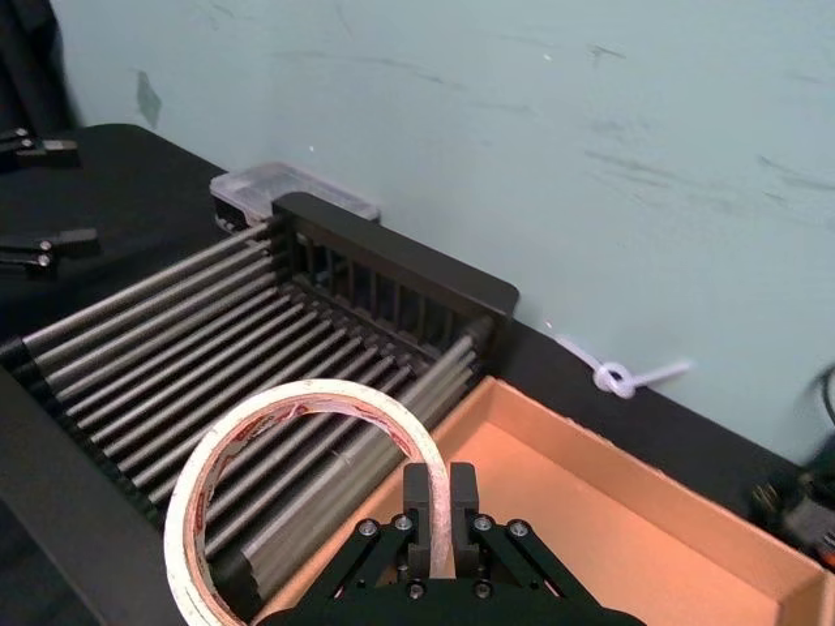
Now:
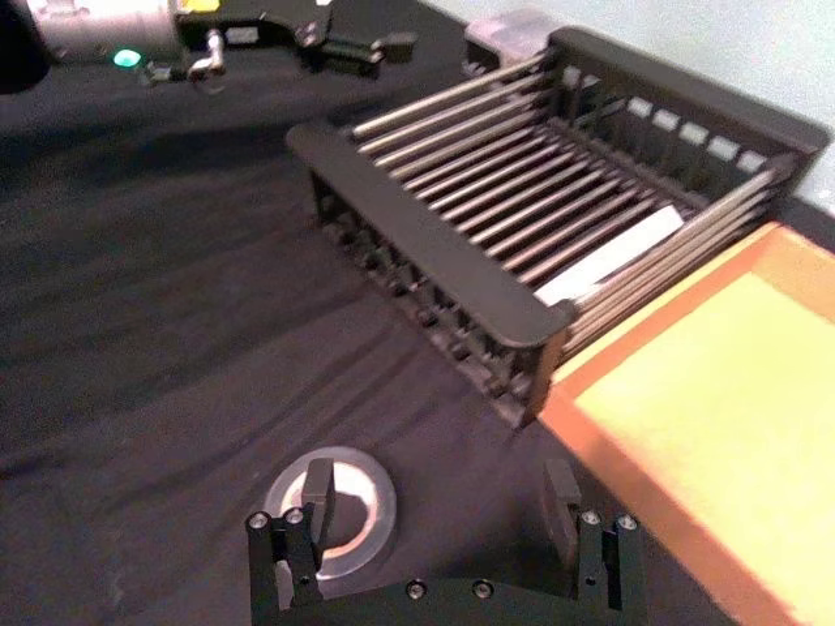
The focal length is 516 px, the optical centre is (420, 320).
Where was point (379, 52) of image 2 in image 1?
[47, 255]
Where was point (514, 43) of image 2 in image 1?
[259, 201]
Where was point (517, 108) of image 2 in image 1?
[252, 274]
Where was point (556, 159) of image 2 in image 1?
[301, 320]
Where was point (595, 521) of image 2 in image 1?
on the gripper
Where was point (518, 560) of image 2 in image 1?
out of view
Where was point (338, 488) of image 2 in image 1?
out of view
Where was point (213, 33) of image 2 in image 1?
out of view
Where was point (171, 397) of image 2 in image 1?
out of view
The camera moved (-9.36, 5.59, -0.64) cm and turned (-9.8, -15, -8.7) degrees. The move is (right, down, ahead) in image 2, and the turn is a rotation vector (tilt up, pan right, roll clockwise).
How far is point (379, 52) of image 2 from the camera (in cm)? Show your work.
Same point in image 1: (47, 255)
Lens distortion: small
Without the rotation = (47, 255) rotated by (9.8, 15, 8.7) degrees = (231, 136)
Parallax in x = 231 − 379 = -148 px
Pixels from centre = 231 − 420 = -189 px
Depth = (focal length × move right − pixels from centre × move ahead) / parallax = (516 × (-9.36) − (-189) × (-0.64)) / (-148) = (-4829.76 − 120.96) / (-148) = -4950.72 / (-148) = 33.5 cm
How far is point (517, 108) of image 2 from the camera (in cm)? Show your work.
Same point in image 1: (252, 274)
Lens distortion: small
Without the rotation = (252, 274) rotated by (9.8, 15, 8.7) degrees = (405, 172)
Parallax in x = 405 − 517 = -112 px
Pixels from centre = 405 − 420 = -15 px
Depth = (focal length × move right − pixels from centre × move ahead) / parallax = (516 × (-9.36) − (-15) × (-0.64)) / (-112) = (-4829.76 − 9.6) / (-112) = -4839.36 / (-112) = 43.2 cm
